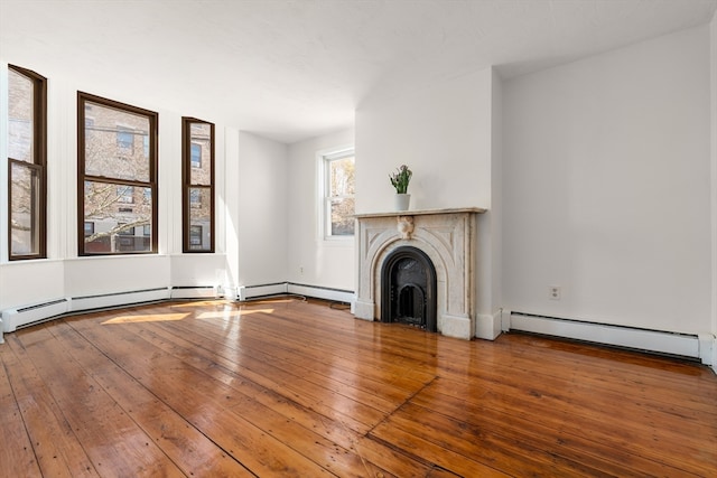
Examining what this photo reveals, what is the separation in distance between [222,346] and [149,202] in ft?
9.65

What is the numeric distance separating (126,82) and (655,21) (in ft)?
15.3

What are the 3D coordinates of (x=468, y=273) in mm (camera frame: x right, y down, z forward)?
(1037, 326, 3186)

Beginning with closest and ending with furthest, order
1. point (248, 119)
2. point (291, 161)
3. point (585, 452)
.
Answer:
point (585, 452) < point (248, 119) < point (291, 161)

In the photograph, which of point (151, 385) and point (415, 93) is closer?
point (151, 385)

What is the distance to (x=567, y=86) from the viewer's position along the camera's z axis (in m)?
3.12

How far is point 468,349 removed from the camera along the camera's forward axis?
2881 mm

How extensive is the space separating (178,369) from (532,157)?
3569 millimetres

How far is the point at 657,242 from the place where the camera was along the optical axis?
274cm

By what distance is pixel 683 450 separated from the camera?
1532 mm

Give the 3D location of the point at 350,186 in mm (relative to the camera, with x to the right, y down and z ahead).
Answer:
(-124, -775, 4992)

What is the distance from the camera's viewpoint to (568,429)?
5.56 ft

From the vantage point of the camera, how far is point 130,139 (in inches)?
182

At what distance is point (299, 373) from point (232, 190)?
358 centimetres

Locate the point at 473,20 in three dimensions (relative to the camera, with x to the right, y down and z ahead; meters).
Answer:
(0.85, -1.62, 2.52)

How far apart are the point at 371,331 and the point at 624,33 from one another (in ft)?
10.9

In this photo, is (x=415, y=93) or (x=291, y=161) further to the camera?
(x=291, y=161)

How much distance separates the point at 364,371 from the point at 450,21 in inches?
104

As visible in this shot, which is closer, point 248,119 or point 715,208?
point 715,208

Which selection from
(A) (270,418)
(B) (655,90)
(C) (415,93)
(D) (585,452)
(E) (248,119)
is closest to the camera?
(D) (585,452)

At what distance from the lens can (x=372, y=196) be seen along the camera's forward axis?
4043 mm

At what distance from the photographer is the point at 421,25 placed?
257 cm

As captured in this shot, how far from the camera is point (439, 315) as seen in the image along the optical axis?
3.38 m
